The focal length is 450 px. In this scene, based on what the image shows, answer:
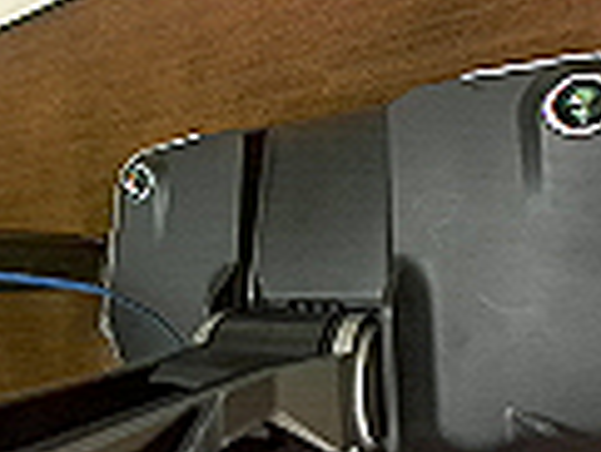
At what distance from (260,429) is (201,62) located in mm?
684

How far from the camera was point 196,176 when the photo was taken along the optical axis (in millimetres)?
605

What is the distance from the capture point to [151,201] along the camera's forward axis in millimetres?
632

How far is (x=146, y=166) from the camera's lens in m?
0.635

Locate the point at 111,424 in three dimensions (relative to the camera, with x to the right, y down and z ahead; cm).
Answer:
(-8.2, 8.6, 19.4)

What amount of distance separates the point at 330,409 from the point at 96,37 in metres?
0.988

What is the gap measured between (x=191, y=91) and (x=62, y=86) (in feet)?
1.477

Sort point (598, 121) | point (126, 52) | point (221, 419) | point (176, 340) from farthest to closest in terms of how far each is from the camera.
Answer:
point (126, 52) → point (176, 340) → point (598, 121) → point (221, 419)

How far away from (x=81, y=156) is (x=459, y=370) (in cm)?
94.8

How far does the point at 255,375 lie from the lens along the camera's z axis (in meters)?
0.275

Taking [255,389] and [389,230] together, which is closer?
[255,389]

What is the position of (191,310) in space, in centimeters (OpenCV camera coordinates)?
(-13.7, 10.6, 56.2)

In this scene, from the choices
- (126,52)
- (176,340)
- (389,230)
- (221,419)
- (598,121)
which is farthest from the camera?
(126,52)

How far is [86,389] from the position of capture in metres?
0.253

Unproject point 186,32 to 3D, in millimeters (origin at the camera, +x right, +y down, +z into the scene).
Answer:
(-220, -374, 860)

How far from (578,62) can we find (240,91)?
19.27 inches

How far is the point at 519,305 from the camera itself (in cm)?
39.9

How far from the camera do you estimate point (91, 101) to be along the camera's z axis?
1.021 metres

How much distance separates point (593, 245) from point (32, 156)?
1.175m

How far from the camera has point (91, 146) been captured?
102.2 centimetres

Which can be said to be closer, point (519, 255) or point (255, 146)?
point (519, 255)

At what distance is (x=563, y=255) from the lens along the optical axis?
39.1cm

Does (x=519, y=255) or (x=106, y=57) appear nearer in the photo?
(x=519, y=255)
